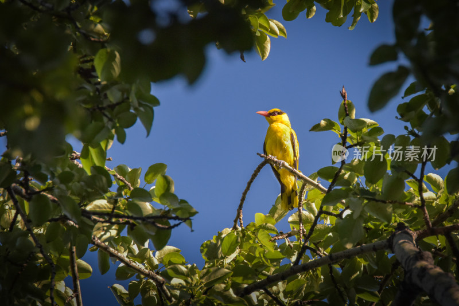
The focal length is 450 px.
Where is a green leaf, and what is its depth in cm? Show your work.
Pixel: (386, 87)
Endpoints: (369, 108), (405, 67)
Size in pixels = sqrt((405 - 369)**2 + (108 - 67)**2) = 55 px
True size ~ 7.5 cm
Distance = focal length * true size / size in pixels = 450 * 7.5 / 55 = 61.4 cm
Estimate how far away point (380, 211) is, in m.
0.733
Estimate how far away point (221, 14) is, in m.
0.607
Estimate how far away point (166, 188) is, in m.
0.725
